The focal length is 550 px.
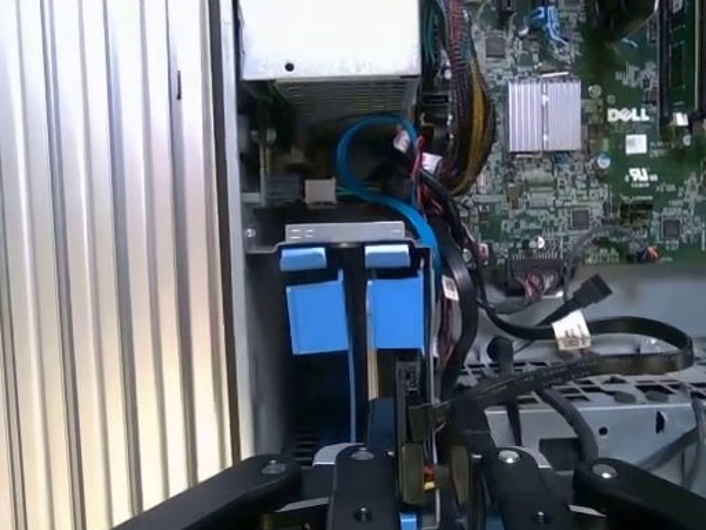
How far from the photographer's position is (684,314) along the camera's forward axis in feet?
1.130

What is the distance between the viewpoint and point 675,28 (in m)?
0.304

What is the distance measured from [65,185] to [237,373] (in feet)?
0.779

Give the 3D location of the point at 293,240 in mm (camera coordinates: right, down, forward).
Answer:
(-22, -9, 202)

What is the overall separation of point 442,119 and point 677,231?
16.6 centimetres

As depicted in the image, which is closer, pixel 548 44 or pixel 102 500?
pixel 548 44

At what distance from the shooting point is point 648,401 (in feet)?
0.874

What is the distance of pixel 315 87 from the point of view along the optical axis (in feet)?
0.649

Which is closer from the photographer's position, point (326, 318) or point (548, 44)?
point (326, 318)

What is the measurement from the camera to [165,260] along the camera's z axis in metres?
0.361

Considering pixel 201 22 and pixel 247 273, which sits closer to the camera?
pixel 247 273

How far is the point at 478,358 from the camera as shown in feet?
1.129

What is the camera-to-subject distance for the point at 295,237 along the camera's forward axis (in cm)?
20.2

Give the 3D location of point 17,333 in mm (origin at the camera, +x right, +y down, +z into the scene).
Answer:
(-222, 45, 369)

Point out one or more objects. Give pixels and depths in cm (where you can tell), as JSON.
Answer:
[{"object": "disk", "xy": [399, 317], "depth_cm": 20.3}, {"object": "wire plug", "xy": [416, 472]}]

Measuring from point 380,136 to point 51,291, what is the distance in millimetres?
245

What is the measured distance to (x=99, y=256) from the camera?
0.362m

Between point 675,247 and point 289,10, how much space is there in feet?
0.911
